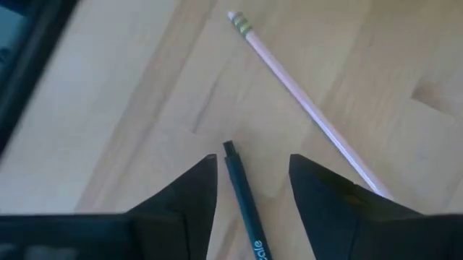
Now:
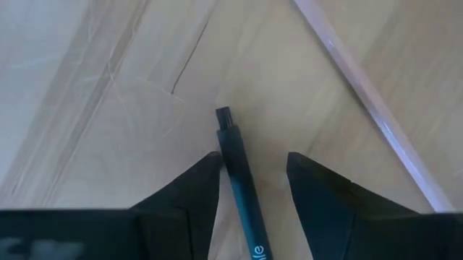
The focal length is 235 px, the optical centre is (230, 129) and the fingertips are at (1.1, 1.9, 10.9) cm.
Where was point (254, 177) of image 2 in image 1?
[252, 190]
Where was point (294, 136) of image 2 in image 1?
[279, 158]
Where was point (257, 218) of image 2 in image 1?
[255, 219]
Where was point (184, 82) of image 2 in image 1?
[203, 125]
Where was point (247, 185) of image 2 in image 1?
[247, 196]
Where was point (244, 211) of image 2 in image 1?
[246, 216]
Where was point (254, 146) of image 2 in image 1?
[251, 167]
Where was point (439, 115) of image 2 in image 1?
[383, 140]
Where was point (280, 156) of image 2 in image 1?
[271, 173]
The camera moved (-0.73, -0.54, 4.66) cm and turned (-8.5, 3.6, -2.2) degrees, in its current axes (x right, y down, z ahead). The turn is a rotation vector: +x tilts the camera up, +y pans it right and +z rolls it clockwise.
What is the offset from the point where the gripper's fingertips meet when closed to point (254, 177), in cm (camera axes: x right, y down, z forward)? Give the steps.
In image 1: (252, 190)
Lens distortion: small
Corrected for the turn = (252, 190) rotated by (8.5, -3.6, 2.2) degrees = (235, 154)
Parallax in y = 154 - 177 = -23 px
Pixels from centre = 154 - 129 = 25 px
Depth = (focal length × move down - pixels from centre × move ahead) / parallax = (235 × (-0.54) - 25 × 4.66) / (-23) = (-126.9 - 116.5) / (-23) = -243.4 / (-23) = 10.6 cm
Right of the camera = (x - centre x) × depth / focal length = (254 - 230) × 10.6 / 235 = 1.1 cm
Down from the camera = (y - centre y) × depth / focal length = (177 - 129) × 10.6 / 235 = 2.2 cm
From the fingertips = (right, down, depth) - fingertips = (1.1, 2.2, 10.6) - (1.1, 1.9, 10.9) = (0.0, 0.3, -0.3) cm
Between the fingers? yes
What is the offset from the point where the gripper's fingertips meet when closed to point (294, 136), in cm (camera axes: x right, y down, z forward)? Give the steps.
In image 1: (279, 158)
Lens distortion: small
Corrected for the turn = (279, 158) rotated by (8.5, -3.6, 2.2) degrees = (263, 124)
Parallax in x = 263 - 294 = -31 px
Pixels from centre = 263 - 230 = 33 px
Depth = (focal length × move right - pixels from centre × move ahead) / parallax = (235 × (-0.73) - 33 × 4.66) / (-31) = (-171.55 - 153.78) / (-31) = -325.33 / (-31) = 10.5 cm
Right of the camera = (x - centre x) × depth / focal length = (294 - 230) × 10.5 / 235 = 2.9 cm
Down from the camera = (y - centre y) × depth / focal length = (136 - 129) × 10.5 / 235 = 0.3 cm
From the fingertips = (right, down, depth) - fingertips = (2.9, 0.3, 10.5) - (1.1, 1.9, 10.9) = (1.8, -1.6, -0.4) cm
Between the fingers? maybe
